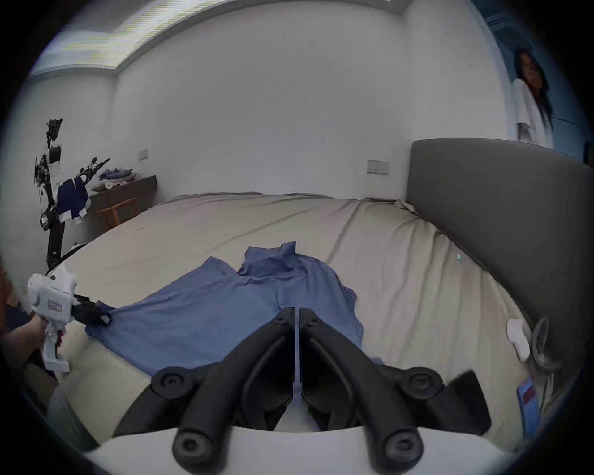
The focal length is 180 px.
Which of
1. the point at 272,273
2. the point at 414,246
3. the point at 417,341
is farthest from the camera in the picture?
the point at 414,246

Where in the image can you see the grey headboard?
[497, 224]

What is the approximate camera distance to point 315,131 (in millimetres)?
1077

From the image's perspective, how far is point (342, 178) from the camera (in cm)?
120.5

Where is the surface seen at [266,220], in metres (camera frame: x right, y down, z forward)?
(-0.138, -0.082, 0.791)

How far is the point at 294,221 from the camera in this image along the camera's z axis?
30.45 inches

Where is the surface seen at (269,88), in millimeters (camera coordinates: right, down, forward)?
(-195, -1065, 953)

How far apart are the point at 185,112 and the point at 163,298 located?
1536mm

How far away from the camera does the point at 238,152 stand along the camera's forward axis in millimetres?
1191

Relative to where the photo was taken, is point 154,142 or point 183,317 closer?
point 183,317

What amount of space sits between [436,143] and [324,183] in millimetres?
812

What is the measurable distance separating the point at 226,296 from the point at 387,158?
1.301 metres

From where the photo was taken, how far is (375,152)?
3.555 feet

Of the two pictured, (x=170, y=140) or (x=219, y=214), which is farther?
(x=170, y=140)

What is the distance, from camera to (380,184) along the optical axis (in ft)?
3.874

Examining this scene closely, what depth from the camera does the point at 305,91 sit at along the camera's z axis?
94.4 centimetres

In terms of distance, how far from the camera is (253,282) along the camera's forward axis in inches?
16.00

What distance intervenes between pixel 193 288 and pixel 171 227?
0.522 m
